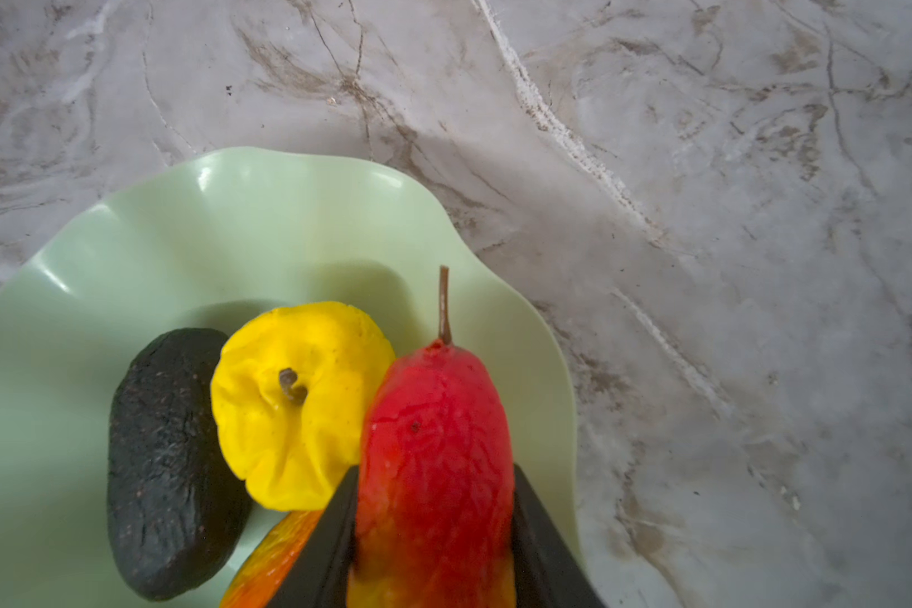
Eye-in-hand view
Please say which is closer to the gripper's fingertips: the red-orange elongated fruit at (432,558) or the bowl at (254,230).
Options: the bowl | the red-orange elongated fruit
the red-orange elongated fruit
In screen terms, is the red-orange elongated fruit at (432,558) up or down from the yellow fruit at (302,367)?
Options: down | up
down
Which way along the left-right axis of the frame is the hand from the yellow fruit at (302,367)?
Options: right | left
right
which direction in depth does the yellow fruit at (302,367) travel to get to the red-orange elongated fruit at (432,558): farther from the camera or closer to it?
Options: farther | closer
closer
